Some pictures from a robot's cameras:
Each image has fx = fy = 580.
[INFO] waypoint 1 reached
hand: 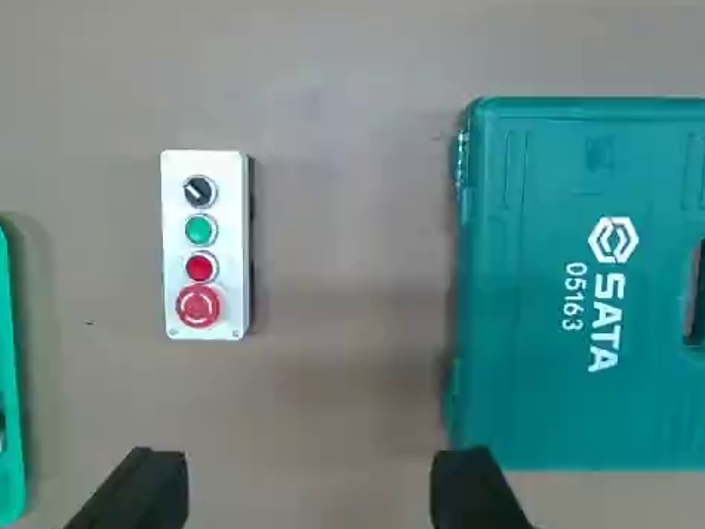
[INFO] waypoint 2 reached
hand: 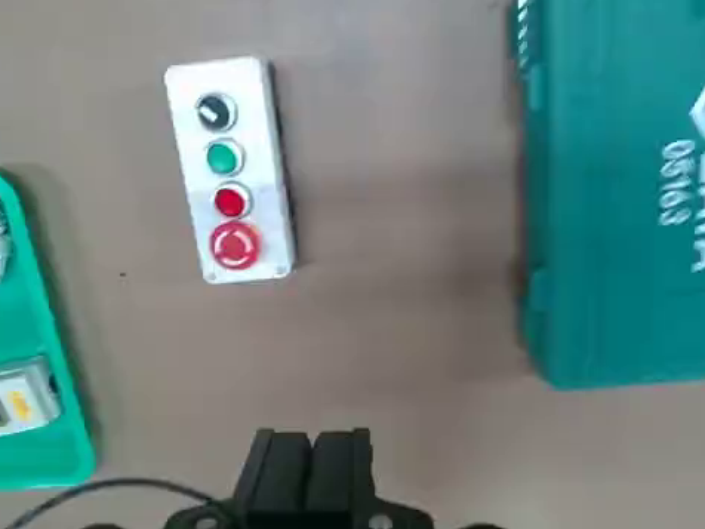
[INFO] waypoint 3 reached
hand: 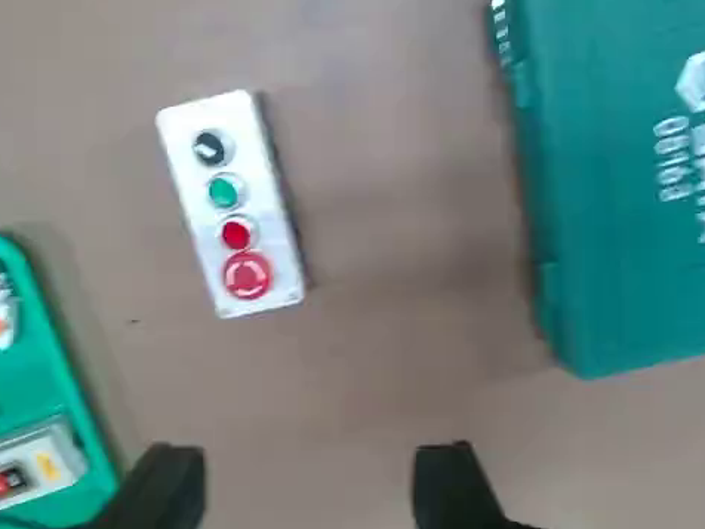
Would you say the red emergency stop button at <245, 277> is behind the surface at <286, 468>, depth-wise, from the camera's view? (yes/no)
no
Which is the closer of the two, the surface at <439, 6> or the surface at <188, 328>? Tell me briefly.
Going with the surface at <439, 6>.
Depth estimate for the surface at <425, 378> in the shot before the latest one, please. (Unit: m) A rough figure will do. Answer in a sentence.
It's 0.56 meters away.
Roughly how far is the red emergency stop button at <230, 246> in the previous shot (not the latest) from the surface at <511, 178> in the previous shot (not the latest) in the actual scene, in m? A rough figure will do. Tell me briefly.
Close to 0.25 meters.
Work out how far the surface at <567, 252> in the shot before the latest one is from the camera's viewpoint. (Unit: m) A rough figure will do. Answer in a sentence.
It's 0.44 meters away.
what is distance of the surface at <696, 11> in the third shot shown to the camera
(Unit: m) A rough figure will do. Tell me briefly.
Around 0.40 meters.
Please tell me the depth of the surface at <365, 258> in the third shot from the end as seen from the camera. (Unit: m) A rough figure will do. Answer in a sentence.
The camera is 0.58 meters from the surface at <365, 258> in the third shot from the end.
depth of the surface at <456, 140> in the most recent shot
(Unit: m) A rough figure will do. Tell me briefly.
Approximately 0.49 meters.
